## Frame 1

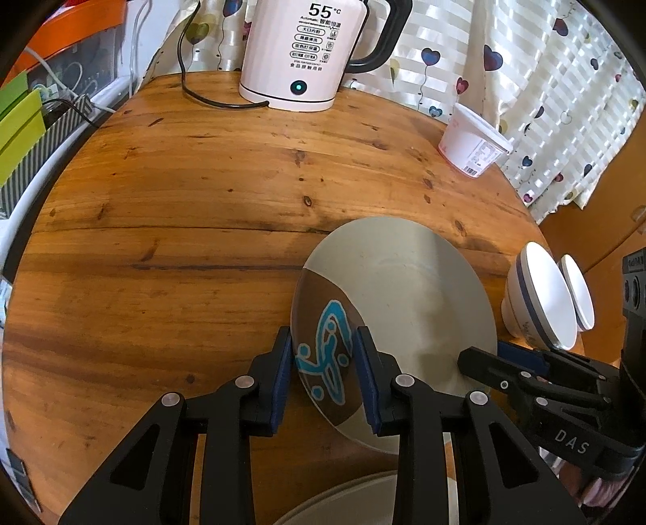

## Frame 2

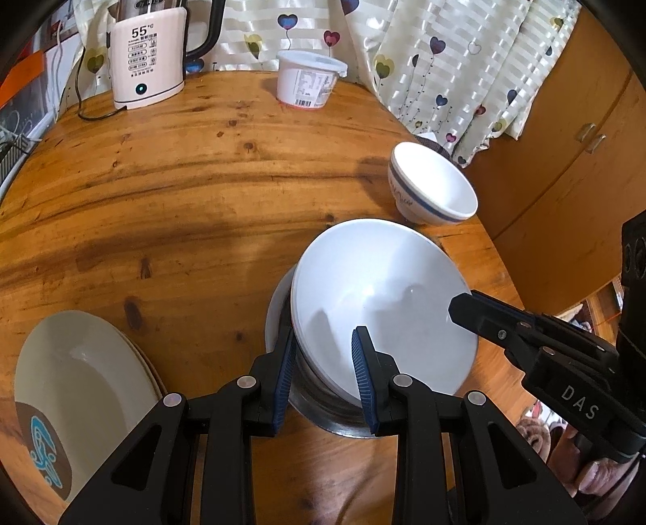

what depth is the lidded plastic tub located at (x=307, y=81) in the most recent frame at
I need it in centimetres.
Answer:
I'd estimate 29.9 centimeters.
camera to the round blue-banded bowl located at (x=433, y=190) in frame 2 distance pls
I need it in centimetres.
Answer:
27.4 centimeters.
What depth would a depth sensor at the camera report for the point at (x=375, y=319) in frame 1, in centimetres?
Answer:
Looks like 14.0 centimeters.
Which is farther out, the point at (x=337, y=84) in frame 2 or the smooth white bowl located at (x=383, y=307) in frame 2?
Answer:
That's the point at (x=337, y=84) in frame 2.
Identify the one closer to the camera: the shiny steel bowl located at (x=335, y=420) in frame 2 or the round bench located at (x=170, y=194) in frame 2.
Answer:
The shiny steel bowl, by the look of it.
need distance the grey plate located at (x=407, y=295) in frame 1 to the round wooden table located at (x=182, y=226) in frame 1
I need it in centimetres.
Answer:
Just about 16.2 centimeters.
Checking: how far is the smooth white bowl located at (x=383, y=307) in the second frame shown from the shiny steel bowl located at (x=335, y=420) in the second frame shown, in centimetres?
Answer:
Close to 7.9 centimeters.
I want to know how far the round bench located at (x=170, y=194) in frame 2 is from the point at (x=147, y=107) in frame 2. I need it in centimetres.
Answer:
24.9 centimeters
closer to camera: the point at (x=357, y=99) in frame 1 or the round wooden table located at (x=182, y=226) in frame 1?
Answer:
I'd say the round wooden table located at (x=182, y=226) in frame 1.
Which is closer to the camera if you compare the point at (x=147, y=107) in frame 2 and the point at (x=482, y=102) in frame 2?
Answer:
Should be the point at (x=147, y=107) in frame 2.
